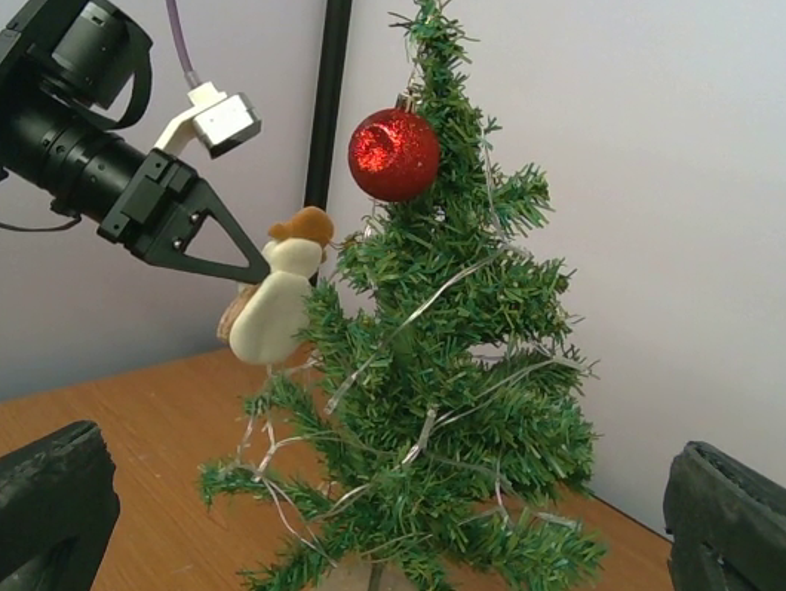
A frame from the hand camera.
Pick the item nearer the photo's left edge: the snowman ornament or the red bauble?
the snowman ornament

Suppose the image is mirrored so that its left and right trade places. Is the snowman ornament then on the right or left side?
right

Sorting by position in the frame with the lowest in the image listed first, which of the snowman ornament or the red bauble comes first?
the snowman ornament

